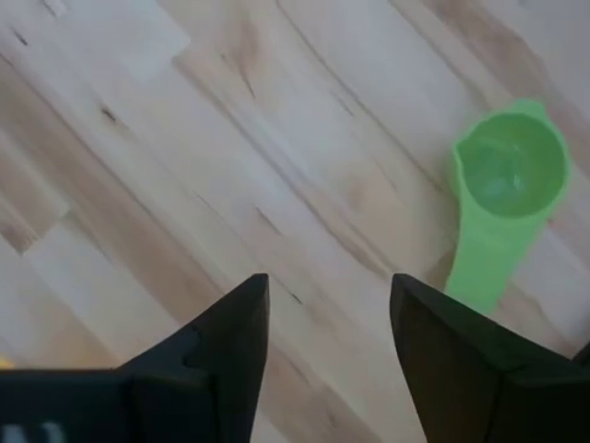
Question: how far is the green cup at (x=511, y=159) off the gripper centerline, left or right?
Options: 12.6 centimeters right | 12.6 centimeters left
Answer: 12.6 centimeters right

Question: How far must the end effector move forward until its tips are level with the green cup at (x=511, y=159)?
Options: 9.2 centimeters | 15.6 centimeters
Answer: 15.6 centimeters

